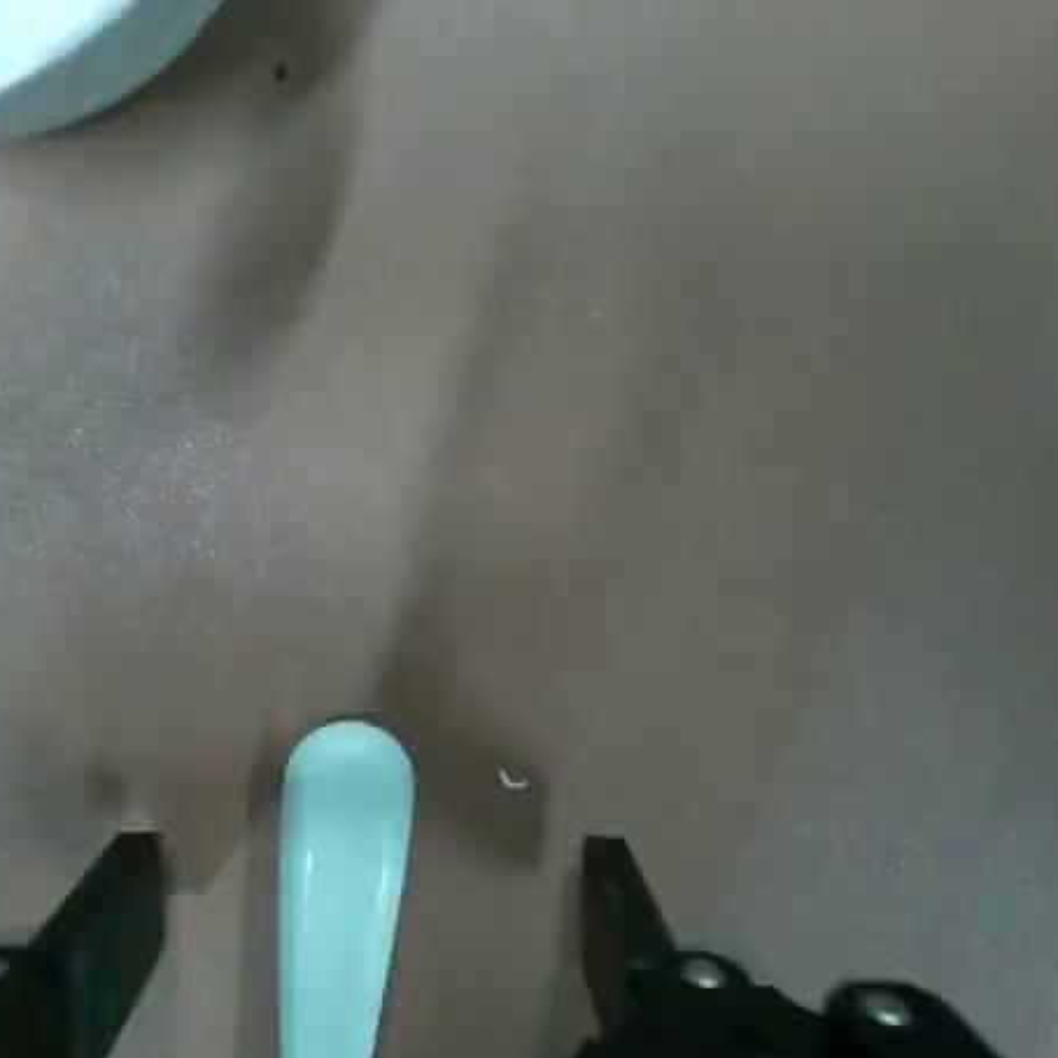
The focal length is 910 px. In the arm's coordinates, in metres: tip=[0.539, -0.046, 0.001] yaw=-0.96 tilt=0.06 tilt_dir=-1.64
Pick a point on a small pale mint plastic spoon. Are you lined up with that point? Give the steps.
Small pale mint plastic spoon: at (346, 898)
Spot straight below the gripper: (375, 865)
Error right in the picture ≈ -0.005 m
Error up in the picture ≈ -0.003 m
Picture right, in the arm's axes = (cos(yaw), sin(yaw)) = (cos(-0.96), sin(-0.96)) = (0.574, -0.819)
Picture up, in the arm's axes = (-sin(yaw), cos(yaw)) = (0.819, 0.574)
Move = error right × picture right + error up × picture up = -0.005 × (0.574, -0.819) + (-0.003) × (0.819, 0.574) = (-0.005, 0.002) m
New position = tip + move = (0.539, -0.046) + (-0.005, 0.002) = (0.534, -0.044) m
Distance to move = √((-0.005)² + 0.002²) = 0.005 m
Lined up (within 0.02 m)? 0.005 < 0.02, so yes
